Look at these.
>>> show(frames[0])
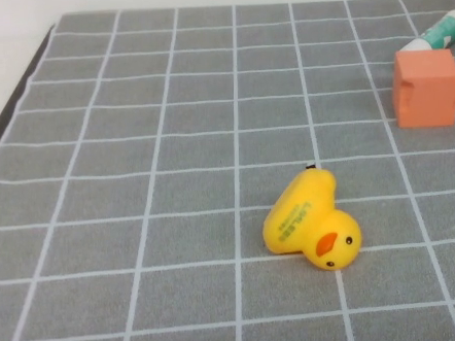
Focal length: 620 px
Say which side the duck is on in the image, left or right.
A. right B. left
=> A
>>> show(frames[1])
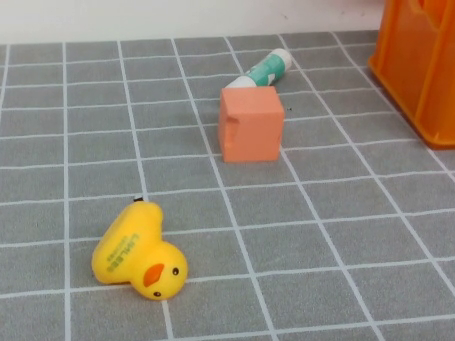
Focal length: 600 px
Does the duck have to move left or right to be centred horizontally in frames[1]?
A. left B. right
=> B
